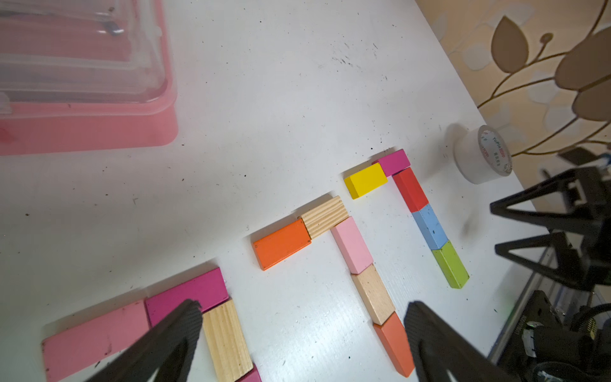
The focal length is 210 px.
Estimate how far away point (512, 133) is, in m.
0.506
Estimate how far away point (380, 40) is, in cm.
42.0
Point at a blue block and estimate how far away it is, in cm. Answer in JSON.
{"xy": [425, 218], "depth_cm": 32.1}
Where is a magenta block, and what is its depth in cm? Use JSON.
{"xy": [204, 289], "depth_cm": 19.1}
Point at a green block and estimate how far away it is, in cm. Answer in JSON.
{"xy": [446, 256], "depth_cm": 31.7}
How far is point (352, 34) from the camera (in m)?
0.392
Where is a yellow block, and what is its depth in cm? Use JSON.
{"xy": [368, 179], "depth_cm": 29.6}
